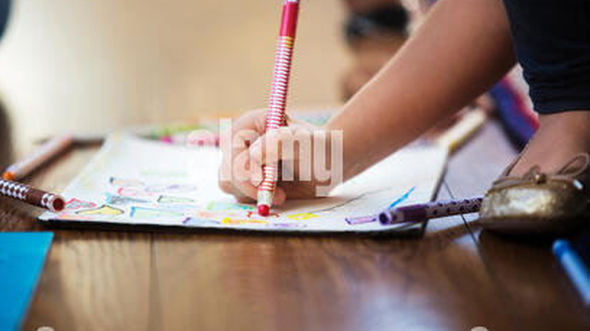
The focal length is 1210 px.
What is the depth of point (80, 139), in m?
1.137
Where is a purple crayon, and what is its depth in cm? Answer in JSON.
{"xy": [430, 211], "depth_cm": 85.6}
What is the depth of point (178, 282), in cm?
79.6
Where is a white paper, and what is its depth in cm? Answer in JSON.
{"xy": [204, 205], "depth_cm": 90.5}
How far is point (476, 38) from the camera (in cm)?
92.8
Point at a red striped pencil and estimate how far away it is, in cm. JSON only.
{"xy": [278, 91], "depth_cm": 87.6}
